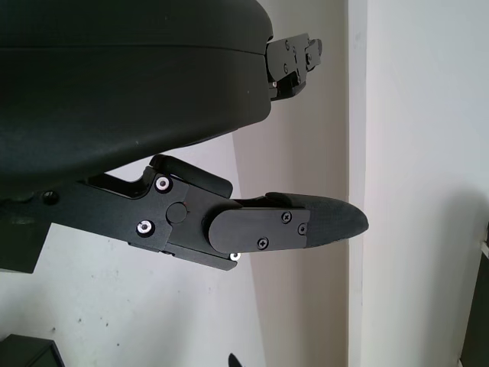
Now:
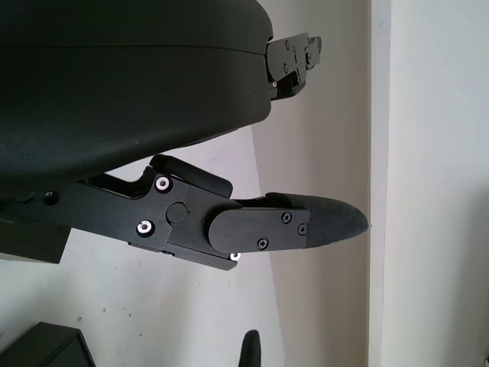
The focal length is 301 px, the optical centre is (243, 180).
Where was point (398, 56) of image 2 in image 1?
[373, 66]
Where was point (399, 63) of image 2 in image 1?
[374, 73]
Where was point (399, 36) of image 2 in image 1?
[374, 47]
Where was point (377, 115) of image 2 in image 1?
[354, 122]
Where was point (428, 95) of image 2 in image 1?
[401, 104]
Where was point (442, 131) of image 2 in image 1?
[415, 139]
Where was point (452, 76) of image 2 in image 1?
[423, 86]
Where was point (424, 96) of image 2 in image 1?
[398, 105]
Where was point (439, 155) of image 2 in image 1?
[413, 162]
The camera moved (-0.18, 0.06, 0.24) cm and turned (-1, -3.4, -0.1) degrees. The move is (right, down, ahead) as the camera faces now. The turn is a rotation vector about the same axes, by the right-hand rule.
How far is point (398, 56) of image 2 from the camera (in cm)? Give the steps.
In image 1: (373, 66)
Lens distortion: small
Without the rotation = (373, 66) rotated by (1, 3.4, 0.1) degrees = (396, 57)
Parallax in x = 396 - 398 = -2 px, too small to triangulate
Depth by eye ≈ 35.6 cm
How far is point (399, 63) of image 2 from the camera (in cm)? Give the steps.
In image 1: (374, 73)
Lens distortion: small
Without the rotation = (374, 73) rotated by (1, 3.4, 0.1) degrees = (397, 64)
Parallax in x = 397 - 399 = -2 px, too small to triangulate
Depth by eye ≈ 35.8 cm
